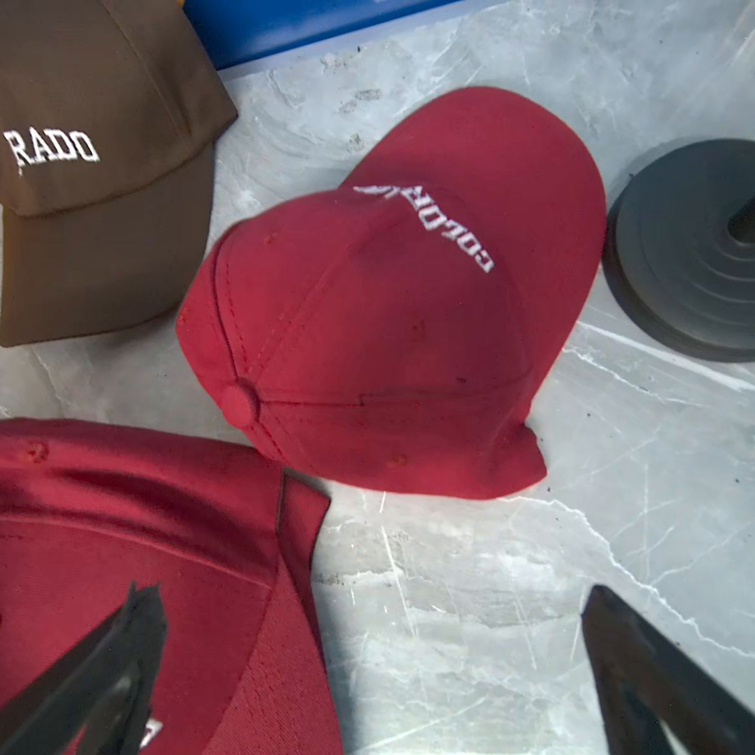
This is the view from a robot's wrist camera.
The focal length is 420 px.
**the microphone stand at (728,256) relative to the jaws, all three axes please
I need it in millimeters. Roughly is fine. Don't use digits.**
right one hundred seventy-five millimetres, then up forty-one millimetres, then forward one hundred forty-nine millimetres

